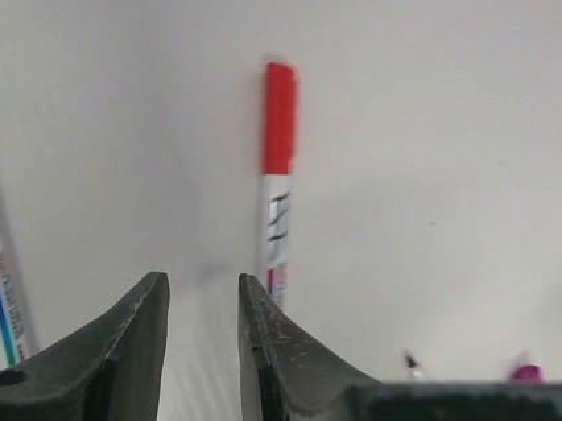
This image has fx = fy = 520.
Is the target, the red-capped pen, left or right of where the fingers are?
right
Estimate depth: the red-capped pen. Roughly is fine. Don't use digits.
nineteen centimetres
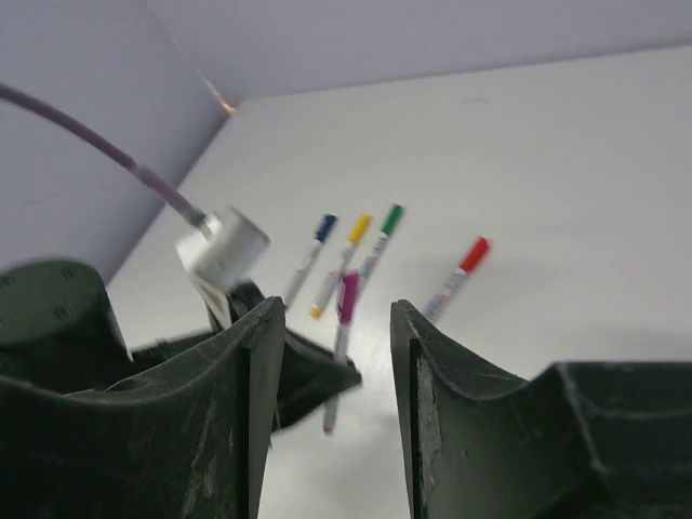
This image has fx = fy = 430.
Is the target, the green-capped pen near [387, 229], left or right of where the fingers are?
right
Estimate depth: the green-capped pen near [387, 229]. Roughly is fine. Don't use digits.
fifty centimetres
